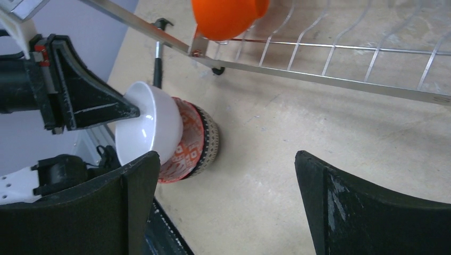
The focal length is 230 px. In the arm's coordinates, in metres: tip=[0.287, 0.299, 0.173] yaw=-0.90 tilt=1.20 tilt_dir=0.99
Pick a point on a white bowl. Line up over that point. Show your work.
White bowl: pixel (155, 132)
Where the gripper would land: (312, 163)
Offset right in the picture ≈ -0.114 m
Offset up in the picture ≈ 0.032 m
Picture right, in the arm's axes = (cos(yaw), sin(yaw)) = (cos(-0.90), sin(-0.90)) = (0.622, -0.783)
Picture up, in the arm's axes = (-sin(yaw), cos(yaw)) = (0.783, 0.622)
Move = offset right × picture right + offset up × picture up = -0.114 × (0.622, -0.783) + 0.032 × (0.783, 0.622) = (-0.046, 0.109) m
Target = tip + move = (0.287, 0.299) + (-0.046, 0.109) = (0.241, 0.408) m
Length of the move = √((-0.046)² + 0.109²) = 0.118 m
Lined up already (within 0.02 m)? 0.118 ≥ 0.02, so no
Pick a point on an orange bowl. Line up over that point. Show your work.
Orange bowl: pixel (224, 17)
Where the gripper would land: (312, 163)
Offset right in the picture ≈ -0.041 m
Offset up in the picture ≈ 0.148 m
Picture right, in the arm's axes = (cos(yaw), sin(yaw)) = (cos(-0.90), sin(-0.90)) = (0.622, -0.783)
Picture up, in the arm's axes = (-sin(yaw), cos(yaw)) = (0.783, 0.622)
Move = offset right × picture right + offset up × picture up = -0.041 × (0.622, -0.783) + 0.148 × (0.783, 0.622) = (0.090, 0.124) m
Target = tip + move = (0.287, 0.299) + (0.090, 0.124) = (0.377, 0.423) m
Length of the move = √(0.090² + 0.124²) = 0.153 m
Lined up already (within 0.02 m)? 0.153 ≥ 0.02, so no
